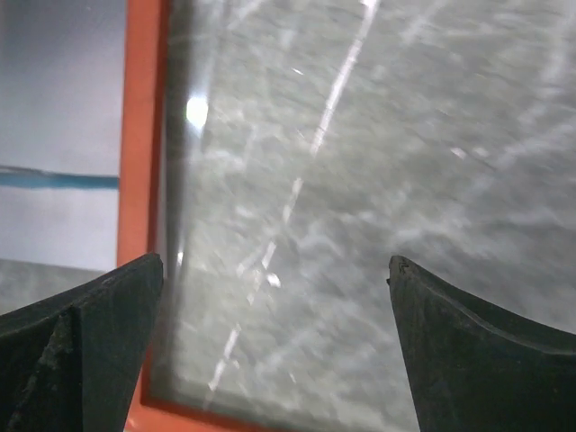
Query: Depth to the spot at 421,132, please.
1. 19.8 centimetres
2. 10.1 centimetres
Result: 1
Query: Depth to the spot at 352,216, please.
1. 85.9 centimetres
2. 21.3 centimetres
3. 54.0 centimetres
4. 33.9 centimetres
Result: 2
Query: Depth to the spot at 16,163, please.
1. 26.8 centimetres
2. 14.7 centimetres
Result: 1
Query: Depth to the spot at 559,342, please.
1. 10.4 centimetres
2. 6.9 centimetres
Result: 2
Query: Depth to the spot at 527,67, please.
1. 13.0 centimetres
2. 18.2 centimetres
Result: 2
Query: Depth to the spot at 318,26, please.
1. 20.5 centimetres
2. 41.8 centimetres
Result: 1
